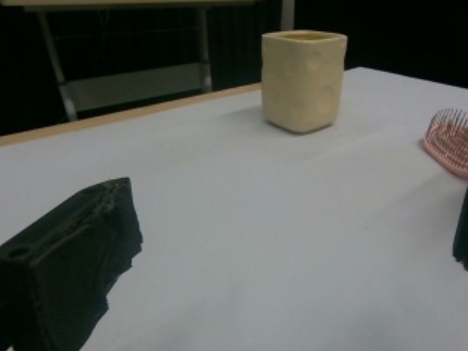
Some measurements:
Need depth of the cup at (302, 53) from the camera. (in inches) Roughly 13.8 in.
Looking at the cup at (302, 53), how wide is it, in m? The cup at (302, 53): about 0.098 m.
